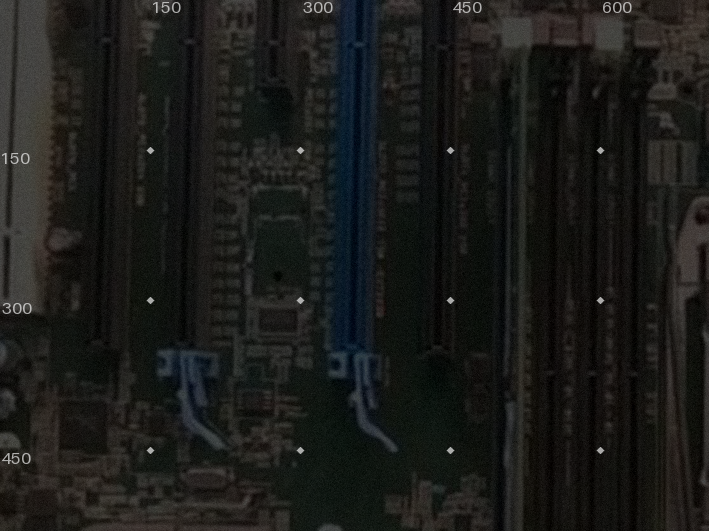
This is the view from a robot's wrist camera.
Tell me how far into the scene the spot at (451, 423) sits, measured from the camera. Roughly 246 mm from the viewpoint.
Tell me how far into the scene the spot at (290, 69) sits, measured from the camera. It's 254 mm away.
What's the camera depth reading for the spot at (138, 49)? About 267 mm.
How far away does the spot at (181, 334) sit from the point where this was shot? I'd say 245 mm.
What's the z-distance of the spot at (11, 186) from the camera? Depth: 250 mm.
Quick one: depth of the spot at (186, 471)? Estimated at 249 mm.
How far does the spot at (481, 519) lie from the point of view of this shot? Roughly 242 mm.
